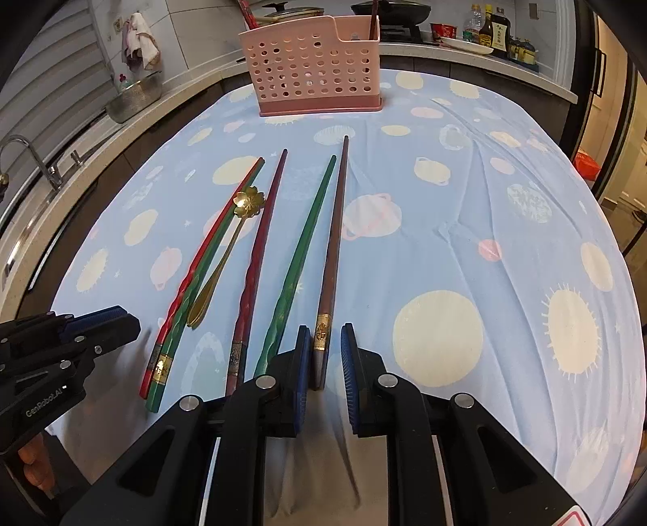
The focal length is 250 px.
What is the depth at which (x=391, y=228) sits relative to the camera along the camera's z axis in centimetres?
16.4

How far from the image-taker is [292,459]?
0.310ft

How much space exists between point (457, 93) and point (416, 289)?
16.67 inches

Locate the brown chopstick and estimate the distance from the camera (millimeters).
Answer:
[333, 239], 163 millimeters

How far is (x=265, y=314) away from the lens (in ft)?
0.462

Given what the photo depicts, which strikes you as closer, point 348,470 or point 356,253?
point 348,470

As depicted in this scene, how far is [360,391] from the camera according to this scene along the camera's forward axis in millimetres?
76

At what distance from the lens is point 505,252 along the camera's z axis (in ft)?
0.461

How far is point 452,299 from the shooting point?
0.130 metres

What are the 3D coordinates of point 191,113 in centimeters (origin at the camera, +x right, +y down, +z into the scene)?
(-43.0, -50.7, 59.9)

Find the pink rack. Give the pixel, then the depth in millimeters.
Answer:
[313,68], 246 millimeters

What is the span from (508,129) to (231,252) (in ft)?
1.283

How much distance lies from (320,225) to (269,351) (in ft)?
0.301

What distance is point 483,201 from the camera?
0.169m

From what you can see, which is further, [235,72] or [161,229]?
[235,72]

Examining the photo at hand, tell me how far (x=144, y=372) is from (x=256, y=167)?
0.674ft

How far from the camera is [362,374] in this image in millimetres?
84

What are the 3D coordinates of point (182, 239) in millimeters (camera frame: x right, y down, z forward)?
(-122, -27, 189)

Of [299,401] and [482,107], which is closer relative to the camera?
[299,401]
